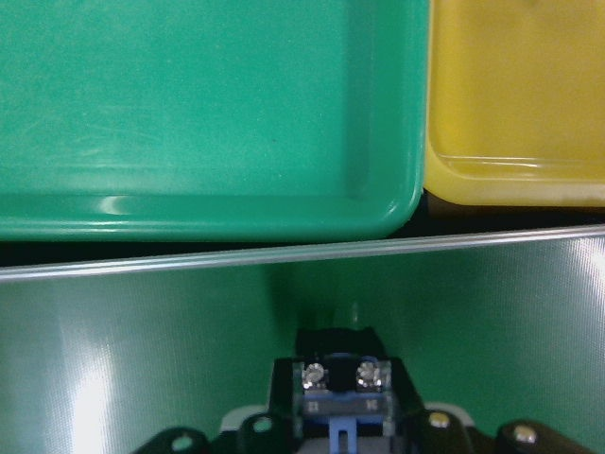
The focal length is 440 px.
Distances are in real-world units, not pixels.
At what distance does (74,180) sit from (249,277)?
0.116m

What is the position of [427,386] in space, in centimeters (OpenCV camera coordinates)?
(5.0, 6.4, 17.8)

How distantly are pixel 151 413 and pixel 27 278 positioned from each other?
0.224 ft

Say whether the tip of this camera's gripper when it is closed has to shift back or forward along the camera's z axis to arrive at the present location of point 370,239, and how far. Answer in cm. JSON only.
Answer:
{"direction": "forward", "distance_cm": 4.9}

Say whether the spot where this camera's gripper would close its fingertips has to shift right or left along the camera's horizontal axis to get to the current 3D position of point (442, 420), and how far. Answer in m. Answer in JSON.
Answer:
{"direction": "right", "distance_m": 0.023}

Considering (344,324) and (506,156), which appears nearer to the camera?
(344,324)

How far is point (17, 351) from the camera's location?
0.531 feet

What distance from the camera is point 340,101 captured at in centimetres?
22.7

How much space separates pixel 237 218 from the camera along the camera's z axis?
20.7cm

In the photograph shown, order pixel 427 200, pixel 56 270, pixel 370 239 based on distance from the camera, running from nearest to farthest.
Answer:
pixel 56 270 < pixel 370 239 < pixel 427 200

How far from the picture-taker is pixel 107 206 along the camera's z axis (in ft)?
0.693

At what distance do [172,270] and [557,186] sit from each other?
7.32 inches

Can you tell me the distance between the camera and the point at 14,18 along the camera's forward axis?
0.691ft

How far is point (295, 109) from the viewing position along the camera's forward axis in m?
0.226

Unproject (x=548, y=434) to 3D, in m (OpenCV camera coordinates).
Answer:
(0.058, 0.049, 0.104)

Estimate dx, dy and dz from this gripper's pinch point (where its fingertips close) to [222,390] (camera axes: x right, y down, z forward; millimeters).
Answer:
(-43, 6, 10)

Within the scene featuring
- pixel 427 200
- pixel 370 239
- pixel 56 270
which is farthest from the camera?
pixel 427 200

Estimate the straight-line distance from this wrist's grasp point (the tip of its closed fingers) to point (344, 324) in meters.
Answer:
0.023

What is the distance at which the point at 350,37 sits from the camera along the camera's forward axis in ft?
0.734

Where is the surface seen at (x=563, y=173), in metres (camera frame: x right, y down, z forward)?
(0.135, -0.028, 0.229)

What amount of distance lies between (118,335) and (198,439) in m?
0.074

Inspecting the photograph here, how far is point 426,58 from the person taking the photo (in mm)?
203

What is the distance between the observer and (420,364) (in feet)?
0.580

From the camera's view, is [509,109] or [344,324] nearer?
[344,324]

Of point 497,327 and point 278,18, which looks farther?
point 278,18

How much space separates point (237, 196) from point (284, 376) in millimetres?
109

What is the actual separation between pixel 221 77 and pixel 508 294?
0.548ft
